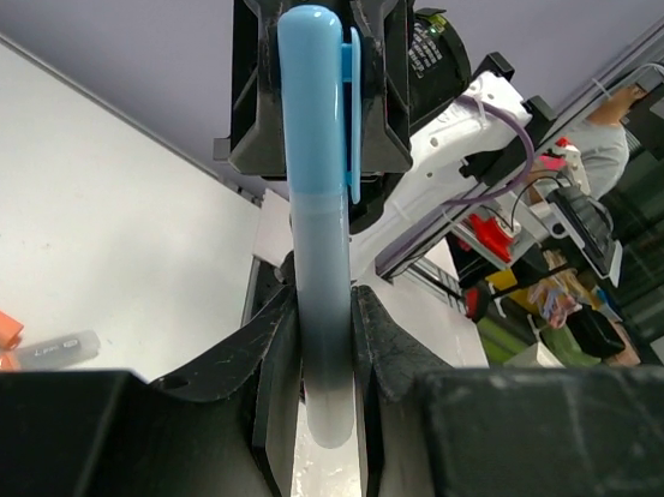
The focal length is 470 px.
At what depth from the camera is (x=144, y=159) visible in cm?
69.8

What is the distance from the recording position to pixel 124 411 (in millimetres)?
34

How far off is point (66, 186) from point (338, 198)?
0.56 m

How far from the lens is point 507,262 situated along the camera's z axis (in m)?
1.50

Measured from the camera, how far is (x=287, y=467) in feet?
0.26

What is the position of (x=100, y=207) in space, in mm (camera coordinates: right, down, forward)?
(-286, -51, 585)

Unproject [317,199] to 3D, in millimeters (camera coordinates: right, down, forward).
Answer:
(-3, -12, 114)

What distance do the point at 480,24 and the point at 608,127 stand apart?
39.19 inches

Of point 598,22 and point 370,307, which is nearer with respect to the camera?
point 370,307

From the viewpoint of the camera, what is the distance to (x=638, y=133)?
738 millimetres

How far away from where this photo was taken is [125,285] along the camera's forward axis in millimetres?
539

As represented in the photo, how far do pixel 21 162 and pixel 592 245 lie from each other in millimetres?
760

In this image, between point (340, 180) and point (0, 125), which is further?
point (0, 125)

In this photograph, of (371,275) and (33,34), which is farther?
(371,275)

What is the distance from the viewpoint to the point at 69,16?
0.68 meters

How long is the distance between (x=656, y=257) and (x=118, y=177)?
5.59 meters

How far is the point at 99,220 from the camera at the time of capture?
57.1cm

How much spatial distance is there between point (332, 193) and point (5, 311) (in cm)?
44.3

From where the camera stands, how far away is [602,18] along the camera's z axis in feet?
2.24

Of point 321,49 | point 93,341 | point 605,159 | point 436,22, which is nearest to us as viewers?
point 321,49

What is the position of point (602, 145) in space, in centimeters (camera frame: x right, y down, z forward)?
(79.8, -30.3, 134.8)

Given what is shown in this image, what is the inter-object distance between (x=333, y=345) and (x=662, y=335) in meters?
5.66

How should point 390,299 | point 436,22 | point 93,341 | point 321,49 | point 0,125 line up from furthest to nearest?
point 390,299 → point 0,125 → point 93,341 → point 436,22 → point 321,49
